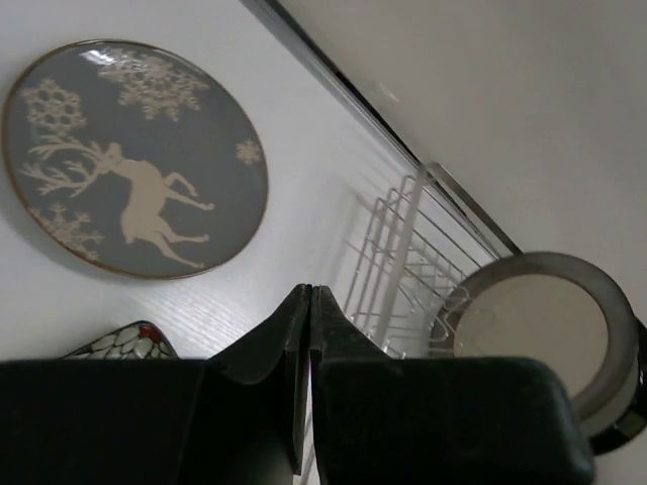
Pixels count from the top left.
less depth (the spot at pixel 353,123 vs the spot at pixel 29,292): the spot at pixel 29,292
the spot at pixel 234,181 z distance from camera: 385 millimeters
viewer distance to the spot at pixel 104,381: 33 millimeters
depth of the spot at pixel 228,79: 424 millimeters
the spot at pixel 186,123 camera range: 371 millimeters
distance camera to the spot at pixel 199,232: 352 millimeters
